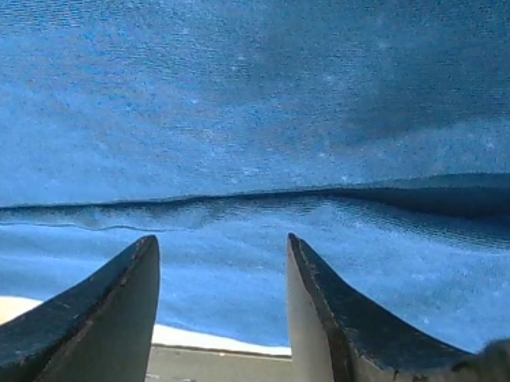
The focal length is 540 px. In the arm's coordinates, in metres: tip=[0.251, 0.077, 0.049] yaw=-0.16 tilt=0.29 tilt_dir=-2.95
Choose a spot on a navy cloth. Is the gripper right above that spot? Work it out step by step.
Navy cloth: at (386, 61)
Spot straight below the gripper: (256, 145)
Offset right in the image ~ 0.031 m
Offset up in the image ~ 0.044 m
Image right, in the arm's axes = (cos(yaw), sin(yaw)) = (cos(-0.16), sin(-0.16)) = (0.987, -0.159)
Image up, in the arm's axes = (-sin(yaw), cos(yaw)) = (0.159, 0.987)
Move = offset right * image right + offset up * image up = 0.031 * (0.987, -0.159) + 0.044 * (0.159, 0.987) = (0.038, 0.038) m
Goal = tip + move = (0.251, 0.077) + (0.038, 0.038) = (0.289, 0.115) m
Length of the move = sqrt(0.038**2 + 0.038**2) = 0.054 m
Lined up (within 0.02 m)? 0.054 >= 0.02, so no
